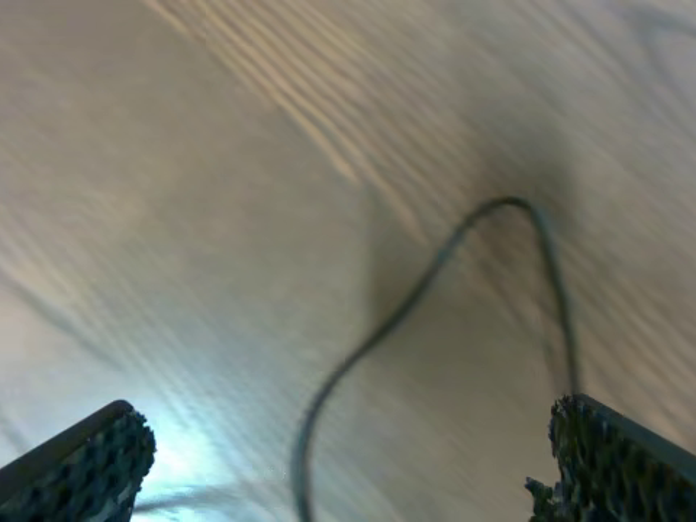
How far do you reckon pixel (76, 45) is from pixel (486, 70), in cm? Just the number.
=> 28.5
Compute the norm of the vector from pixel (483, 284) to pixel (337, 221). In cm, please. Just the number.
=> 10.2
Could you estimate how far pixel (486, 70) is from the camera, in cm? Just the number.
=> 33.5
Pixel (222, 206) is how far from the camera, in cm? Just the number.
=> 29.9
